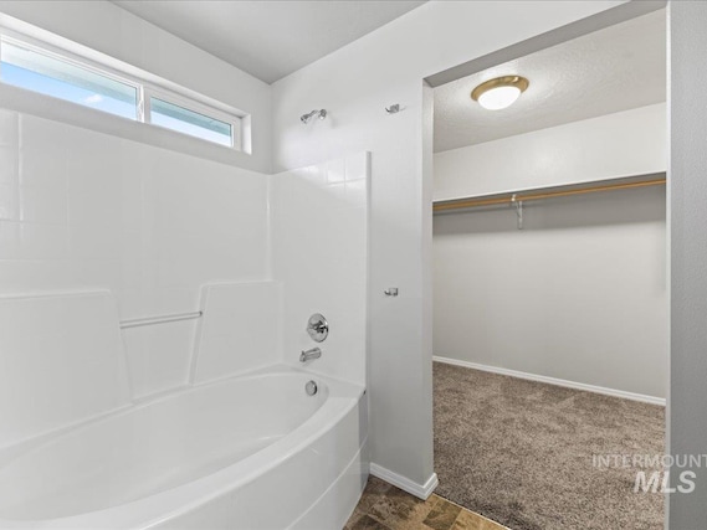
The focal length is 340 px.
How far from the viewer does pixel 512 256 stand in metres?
3.43

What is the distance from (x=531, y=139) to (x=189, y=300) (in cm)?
320

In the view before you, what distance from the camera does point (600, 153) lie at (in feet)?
9.23

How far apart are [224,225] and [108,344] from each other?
916mm

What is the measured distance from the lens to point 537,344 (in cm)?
329

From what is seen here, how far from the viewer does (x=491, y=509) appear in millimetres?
1610

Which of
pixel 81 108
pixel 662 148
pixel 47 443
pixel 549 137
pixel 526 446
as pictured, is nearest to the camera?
pixel 47 443

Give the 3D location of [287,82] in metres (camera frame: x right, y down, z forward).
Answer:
(-0.46, -1.28, 2.35)

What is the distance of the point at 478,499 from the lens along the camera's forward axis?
1674mm

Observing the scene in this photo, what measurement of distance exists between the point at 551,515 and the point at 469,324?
2238mm

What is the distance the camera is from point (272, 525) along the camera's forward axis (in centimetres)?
117

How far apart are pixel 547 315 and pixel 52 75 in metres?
3.95

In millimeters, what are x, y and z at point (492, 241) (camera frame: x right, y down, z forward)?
(1465, -248, 3562)

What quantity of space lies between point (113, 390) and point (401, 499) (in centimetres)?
152

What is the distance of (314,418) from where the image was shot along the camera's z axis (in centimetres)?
153

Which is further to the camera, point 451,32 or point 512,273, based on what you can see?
point 512,273

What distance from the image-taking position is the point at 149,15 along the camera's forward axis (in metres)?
1.77

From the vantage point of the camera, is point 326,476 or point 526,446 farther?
point 526,446

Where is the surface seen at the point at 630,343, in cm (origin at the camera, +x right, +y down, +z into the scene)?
(233, 66, 287)

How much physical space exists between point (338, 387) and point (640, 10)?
2.10 metres

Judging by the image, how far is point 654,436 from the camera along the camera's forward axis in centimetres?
229

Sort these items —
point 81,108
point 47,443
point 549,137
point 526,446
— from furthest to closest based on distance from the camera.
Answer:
point 549,137 → point 526,446 → point 81,108 → point 47,443

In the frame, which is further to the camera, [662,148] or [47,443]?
[662,148]
